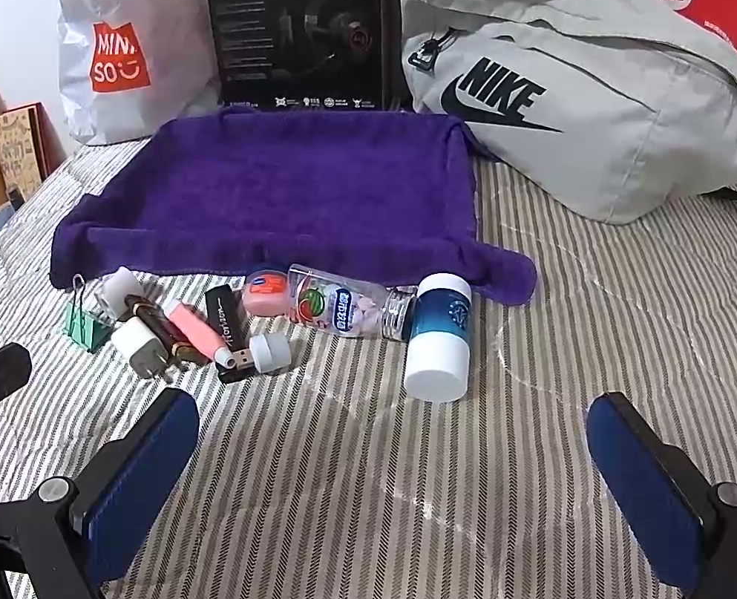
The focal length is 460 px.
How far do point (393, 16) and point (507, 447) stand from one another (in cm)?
45.0

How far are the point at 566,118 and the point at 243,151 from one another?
0.324 m

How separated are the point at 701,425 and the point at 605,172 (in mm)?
210

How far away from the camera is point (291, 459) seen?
237 mm

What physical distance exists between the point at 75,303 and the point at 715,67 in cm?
53.4

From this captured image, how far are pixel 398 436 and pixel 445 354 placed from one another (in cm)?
5.3

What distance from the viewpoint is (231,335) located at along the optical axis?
28.7 cm

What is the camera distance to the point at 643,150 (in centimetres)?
29.1

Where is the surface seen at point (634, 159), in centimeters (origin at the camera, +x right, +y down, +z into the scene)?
(20.7, -10.6, 30.0)

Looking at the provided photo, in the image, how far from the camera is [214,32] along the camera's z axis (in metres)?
0.456

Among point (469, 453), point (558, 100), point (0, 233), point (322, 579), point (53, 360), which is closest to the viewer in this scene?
point (322, 579)

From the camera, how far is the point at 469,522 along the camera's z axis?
20.7 cm

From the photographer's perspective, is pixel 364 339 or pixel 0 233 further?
pixel 0 233

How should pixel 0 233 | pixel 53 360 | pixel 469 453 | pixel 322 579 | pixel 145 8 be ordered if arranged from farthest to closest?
pixel 0 233 > pixel 145 8 > pixel 53 360 > pixel 469 453 > pixel 322 579

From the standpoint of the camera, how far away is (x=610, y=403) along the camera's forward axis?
3.79 inches

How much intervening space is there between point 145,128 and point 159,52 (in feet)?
0.354

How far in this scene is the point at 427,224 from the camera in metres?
0.360

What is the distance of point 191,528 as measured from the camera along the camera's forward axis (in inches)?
8.23

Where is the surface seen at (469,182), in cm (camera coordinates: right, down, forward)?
(8.0, -9.3, 35.0)

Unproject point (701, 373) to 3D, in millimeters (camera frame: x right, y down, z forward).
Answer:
(225, 56, 250)

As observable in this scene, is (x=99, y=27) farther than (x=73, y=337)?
Yes

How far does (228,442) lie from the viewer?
24.4cm

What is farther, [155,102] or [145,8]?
[155,102]
